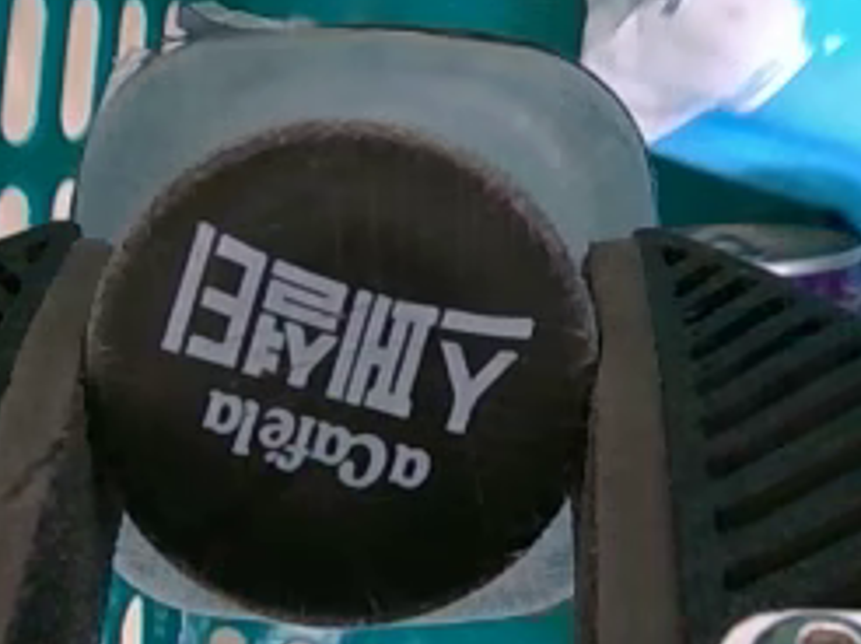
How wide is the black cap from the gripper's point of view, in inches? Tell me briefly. The width across the black cap works out to 1.5 inches.
